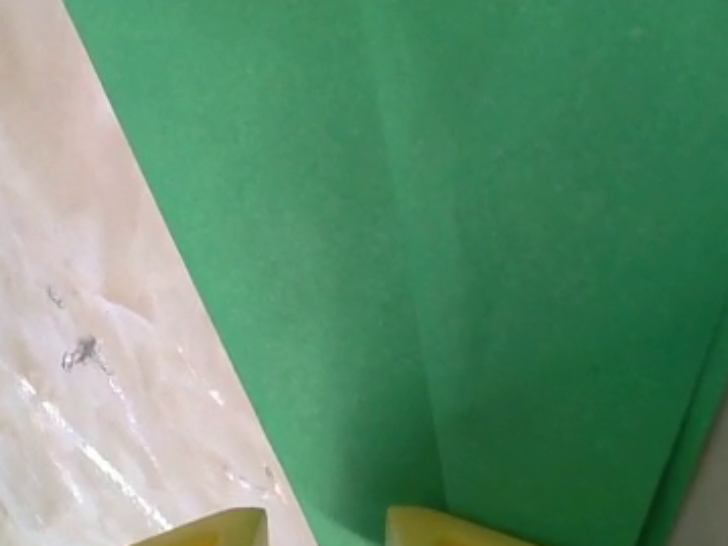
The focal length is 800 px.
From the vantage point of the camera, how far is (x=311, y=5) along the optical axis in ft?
0.290

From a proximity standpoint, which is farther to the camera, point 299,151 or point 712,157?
point 299,151

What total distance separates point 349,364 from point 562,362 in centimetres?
2.9

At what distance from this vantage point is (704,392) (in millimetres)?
72

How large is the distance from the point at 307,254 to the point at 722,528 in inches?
2.11

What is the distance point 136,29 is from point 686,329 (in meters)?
0.081

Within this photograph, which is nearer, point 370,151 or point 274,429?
point 370,151

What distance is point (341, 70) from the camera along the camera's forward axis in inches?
3.47

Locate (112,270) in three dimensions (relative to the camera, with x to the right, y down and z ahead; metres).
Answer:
(-0.042, 0.000, 0.131)

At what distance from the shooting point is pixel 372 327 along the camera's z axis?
9.6 centimetres

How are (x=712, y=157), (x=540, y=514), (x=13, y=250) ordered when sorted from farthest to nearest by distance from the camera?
(x=13, y=250), (x=540, y=514), (x=712, y=157)

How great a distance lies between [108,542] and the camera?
0.519 ft

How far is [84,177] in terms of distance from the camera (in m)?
0.130

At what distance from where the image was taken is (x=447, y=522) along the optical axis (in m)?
0.086

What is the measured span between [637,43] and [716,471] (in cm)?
3.9

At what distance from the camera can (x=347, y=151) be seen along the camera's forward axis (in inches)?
3.57

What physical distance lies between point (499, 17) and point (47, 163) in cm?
9.2

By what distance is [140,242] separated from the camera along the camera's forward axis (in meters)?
0.124

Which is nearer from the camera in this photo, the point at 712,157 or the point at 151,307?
the point at 712,157

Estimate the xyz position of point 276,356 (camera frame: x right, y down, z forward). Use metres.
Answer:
(-0.012, 0.011, 0.108)

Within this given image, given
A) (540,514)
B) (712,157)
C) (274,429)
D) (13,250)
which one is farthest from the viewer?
(13,250)

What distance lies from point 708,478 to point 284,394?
5.5cm

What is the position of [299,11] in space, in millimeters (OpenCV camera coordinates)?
(-7, -30, 90)
